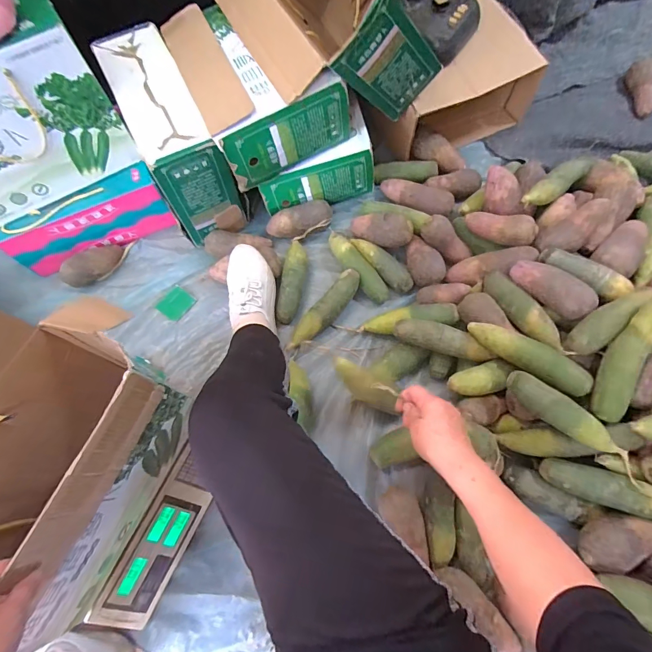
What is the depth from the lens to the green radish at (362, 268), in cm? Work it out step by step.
Opposite edges: (330, 234), (386, 301)
Actual size across the view: about 19.5 cm
Size in pixels = sqrt((386 - 330)^2 + (301 - 234)^2) = 87 px
Focal length: about 380 px
Distance from the camera = focal length * actual size / size in pixels = 380 * 19.5 / 87 = 85.2 cm
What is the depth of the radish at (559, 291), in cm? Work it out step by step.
Opposite edges: (520, 260), (588, 314)
Actual size across the view: about 16.0 cm
Size in pixels = sqrt((588 - 520)^2 + (314 - 260)^2) = 87 px
Distance from the camera = focal length * actual size / size in pixels = 380 * 16.0 / 87 = 69.9 cm
